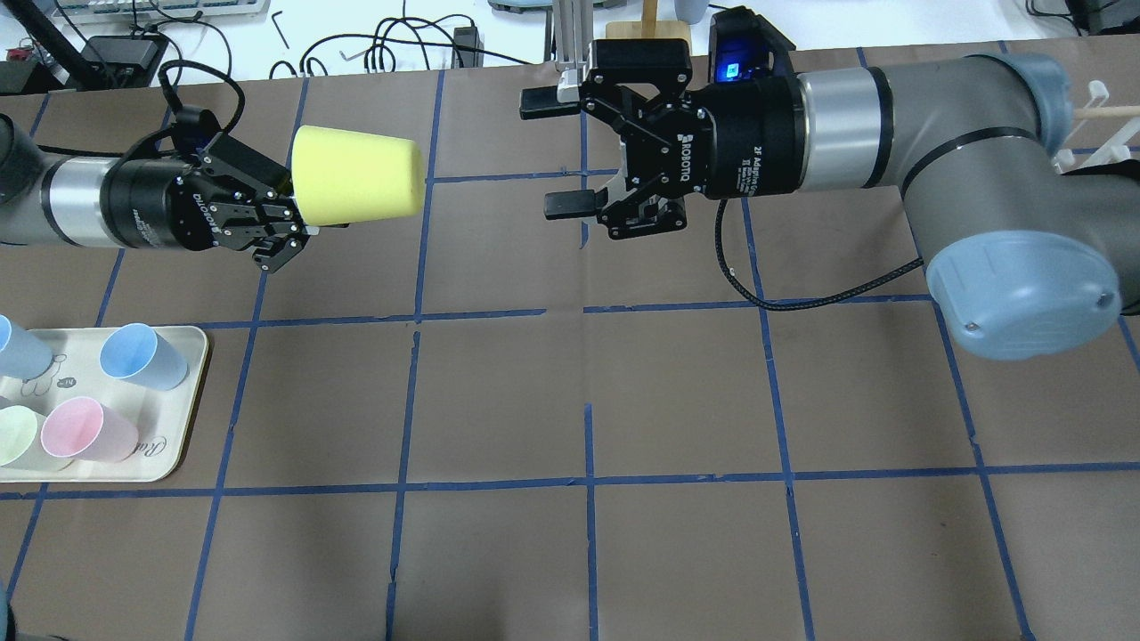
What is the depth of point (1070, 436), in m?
0.775
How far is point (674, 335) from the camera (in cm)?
86.3
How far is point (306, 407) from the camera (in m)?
0.843
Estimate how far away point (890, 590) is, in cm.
71.8
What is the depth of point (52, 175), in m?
0.488
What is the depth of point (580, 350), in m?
0.861
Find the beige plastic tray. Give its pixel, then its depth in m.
(116, 403), 0.865 m
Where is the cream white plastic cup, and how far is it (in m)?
(21, 443), 0.773 m
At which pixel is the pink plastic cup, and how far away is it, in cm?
(74, 426), 80.5 cm
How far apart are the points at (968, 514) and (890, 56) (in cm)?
73.9
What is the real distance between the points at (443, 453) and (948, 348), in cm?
68.6
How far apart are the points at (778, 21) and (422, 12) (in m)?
0.710
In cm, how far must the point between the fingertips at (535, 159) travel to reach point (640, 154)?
7.3
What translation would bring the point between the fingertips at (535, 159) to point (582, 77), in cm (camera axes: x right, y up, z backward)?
3.1, 3.3, 6.1
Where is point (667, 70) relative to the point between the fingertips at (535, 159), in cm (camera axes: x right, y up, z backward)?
7.9, 3.2, 7.3
